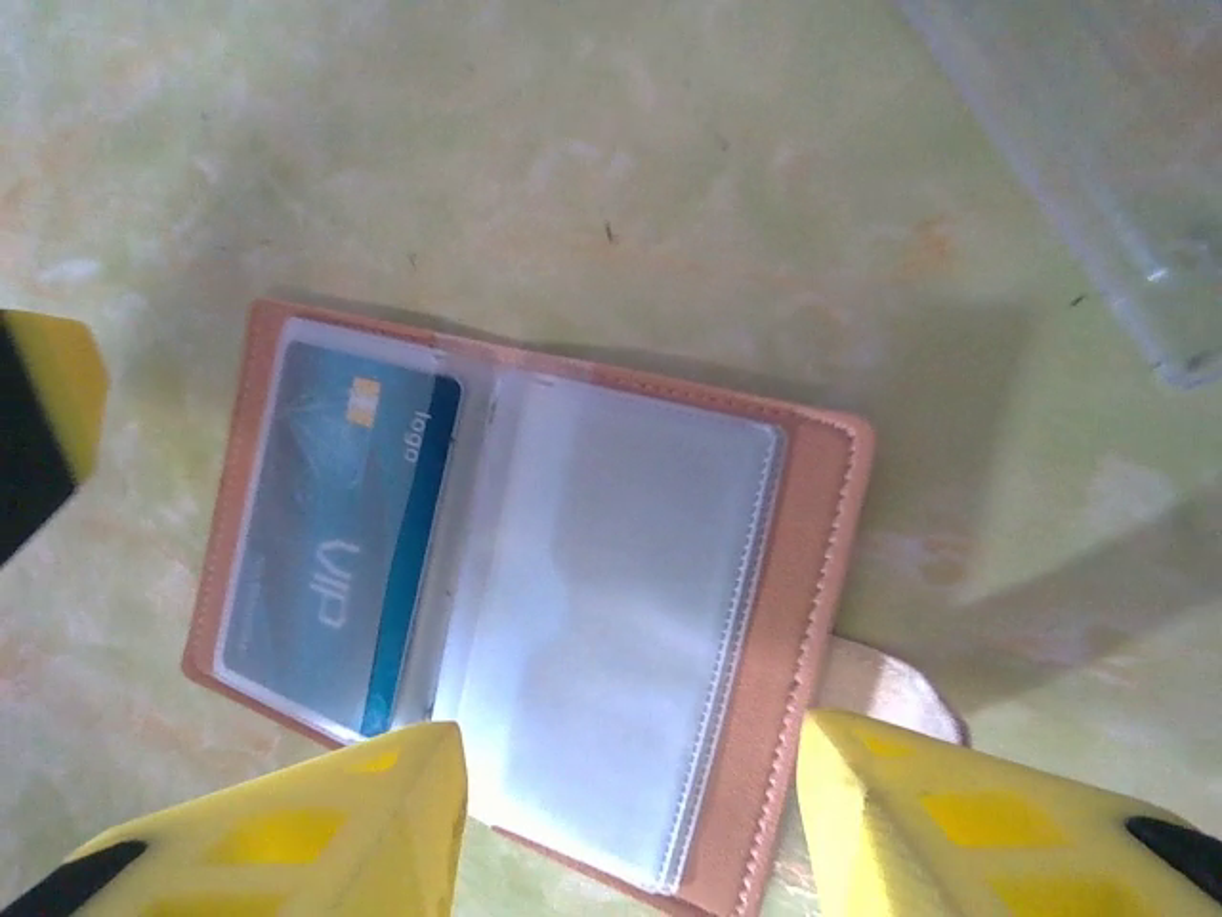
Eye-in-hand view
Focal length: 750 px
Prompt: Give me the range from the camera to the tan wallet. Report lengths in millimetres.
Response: About 153 millimetres from the camera.

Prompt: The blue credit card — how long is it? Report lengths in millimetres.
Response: It measures roughly 89 millimetres.

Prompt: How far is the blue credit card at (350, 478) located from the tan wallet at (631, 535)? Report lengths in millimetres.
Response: Around 74 millimetres, point to point.

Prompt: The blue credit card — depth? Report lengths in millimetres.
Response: Its depth is about 182 millimetres.

